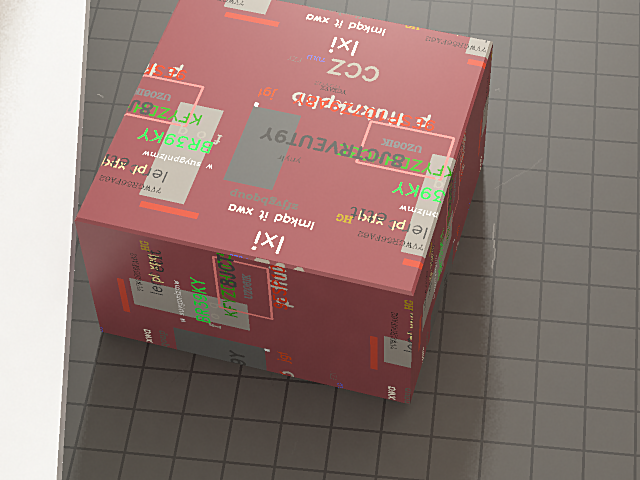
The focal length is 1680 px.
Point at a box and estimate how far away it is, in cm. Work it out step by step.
Position in the image: (290, 191)
Edges: (238, 363), (321, 9)
Apparent size = √((321 − 238)² + (363 − 9)²) = 364 px
True size ≈ 10.8 cm
Depth = focal length × true size ÷ apparent size = 1680 × 10.8 ÷ 364 = 49.8 cm
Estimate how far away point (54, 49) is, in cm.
55.9
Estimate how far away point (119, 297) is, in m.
0.48
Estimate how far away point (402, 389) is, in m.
0.48
